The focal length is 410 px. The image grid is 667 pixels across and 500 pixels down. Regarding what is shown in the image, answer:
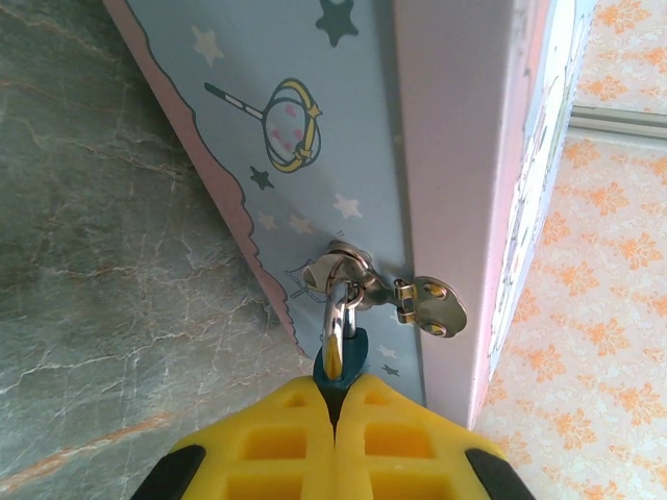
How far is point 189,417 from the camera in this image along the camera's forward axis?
5.98 inches

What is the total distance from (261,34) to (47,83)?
0.173ft

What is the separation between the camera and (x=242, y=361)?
167 mm

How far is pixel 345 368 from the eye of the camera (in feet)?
0.290

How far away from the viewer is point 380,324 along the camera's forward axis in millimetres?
113

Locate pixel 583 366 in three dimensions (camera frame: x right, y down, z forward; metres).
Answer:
(0.378, 0.171, 0.603)

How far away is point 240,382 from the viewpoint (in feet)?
0.559

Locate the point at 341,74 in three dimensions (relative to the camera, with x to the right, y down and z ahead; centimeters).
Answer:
(0.2, -2.6, 6.0)

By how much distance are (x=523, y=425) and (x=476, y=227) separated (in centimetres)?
66.2

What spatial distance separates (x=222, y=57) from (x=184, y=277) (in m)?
0.078

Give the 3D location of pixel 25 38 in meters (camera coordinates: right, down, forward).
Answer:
(-0.059, -0.041, 0.079)

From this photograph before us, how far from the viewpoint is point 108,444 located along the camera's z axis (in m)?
0.126

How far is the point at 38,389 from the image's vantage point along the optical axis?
103 millimetres

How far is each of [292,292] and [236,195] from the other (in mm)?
39

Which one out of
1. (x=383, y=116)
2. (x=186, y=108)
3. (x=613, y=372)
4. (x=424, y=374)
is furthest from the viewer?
(x=613, y=372)

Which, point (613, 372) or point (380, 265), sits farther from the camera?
point (613, 372)

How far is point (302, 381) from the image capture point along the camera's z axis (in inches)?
3.51

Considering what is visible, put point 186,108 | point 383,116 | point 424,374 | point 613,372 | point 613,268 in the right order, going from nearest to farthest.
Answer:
point 383,116
point 186,108
point 424,374
point 613,372
point 613,268

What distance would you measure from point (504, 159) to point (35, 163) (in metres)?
0.092

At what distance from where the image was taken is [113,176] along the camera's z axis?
101 mm

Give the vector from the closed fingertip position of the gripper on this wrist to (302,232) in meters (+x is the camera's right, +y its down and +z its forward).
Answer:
(-0.007, -0.039, 0.003)

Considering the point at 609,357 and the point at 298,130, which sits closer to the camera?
the point at 298,130

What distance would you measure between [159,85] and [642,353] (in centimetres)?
71.3

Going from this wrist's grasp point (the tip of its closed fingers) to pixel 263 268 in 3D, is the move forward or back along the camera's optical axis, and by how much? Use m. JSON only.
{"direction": "forward", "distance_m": 0.030}

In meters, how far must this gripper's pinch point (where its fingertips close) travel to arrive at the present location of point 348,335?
0.015

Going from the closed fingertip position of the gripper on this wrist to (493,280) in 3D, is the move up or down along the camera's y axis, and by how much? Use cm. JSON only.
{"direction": "up", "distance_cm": 2.9}
